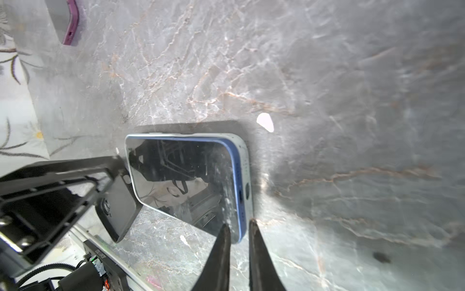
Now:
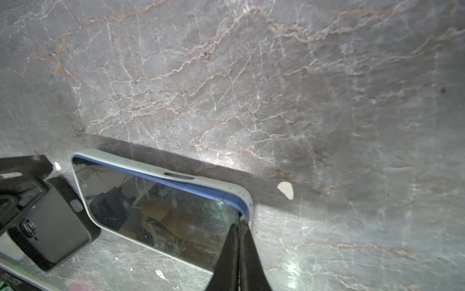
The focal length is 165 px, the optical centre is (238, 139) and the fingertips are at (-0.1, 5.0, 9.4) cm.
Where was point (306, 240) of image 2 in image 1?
[296, 177]
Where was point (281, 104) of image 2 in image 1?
[244, 36]
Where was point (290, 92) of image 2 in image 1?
[249, 21]
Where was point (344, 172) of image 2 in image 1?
[316, 83]
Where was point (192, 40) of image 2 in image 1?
[177, 14]
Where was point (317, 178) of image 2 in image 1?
[290, 99]
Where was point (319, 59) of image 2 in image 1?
out of view
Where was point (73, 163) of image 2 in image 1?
[125, 144]
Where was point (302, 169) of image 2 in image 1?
[274, 94]
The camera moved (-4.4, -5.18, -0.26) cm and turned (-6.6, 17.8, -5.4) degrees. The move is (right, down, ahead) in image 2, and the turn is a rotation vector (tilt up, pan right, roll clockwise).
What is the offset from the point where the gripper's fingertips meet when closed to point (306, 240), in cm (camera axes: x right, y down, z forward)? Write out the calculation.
Match in image 1: (296, 177)
Lens distortion: small
Without the rotation = (296, 177) rotated by (6.6, -17.8, 5.4) degrees = (239, 158)
Parallax in y = 158 - 240 = -82 px
Pixels from centre = 158 - 139 = 19 px
Depth = (focal length · move down - pixels from centre · move ahead) / parallax = (165 · (-5.18) - 19 · (-0.26)) / (-82) = (-854.7 - (-4.94)) / (-82) = -849.76 / (-82) = 10.4 cm
Right of the camera ≈ 4.3 cm
Down from the camera ≈ 5.9 cm
From the fingertips = (right, down, depth) - fingertips = (4.3, 5.9, 10.4) - (-0.1, 5.0, 9.4) = (4.4, 0.9, 1.0) cm
Would the fingertips close on that exact spot? maybe
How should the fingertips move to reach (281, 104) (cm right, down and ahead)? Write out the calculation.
Match in image 1: (244, 36)
Lens distortion: small
Without the rotation = (244, 36) rotated by (6.6, -17.8, 5.4) degrees = (202, 2)
Parallax in y = 2 - 104 = -102 px
Pixels from centre = 2 - 139 = -137 px
Depth = (focal length · move down - pixels from centre · move ahead) / parallax = (165 · (-5.18) - (-137) · (-0.26)) / (-102) = (-854.7 - 35.62) / (-102) = -890.32 / (-102) = 8.7 cm
Right of the camera ≈ 2.3 cm
Down from the camera ≈ -1.7 cm
From the fingertips = (right, down, depth) - fingertips = (2.3, -1.7, 8.7) - (-0.1, 5.0, 9.4) = (2.4, -6.7, -0.7) cm
Would the fingertips close on that exact spot? no
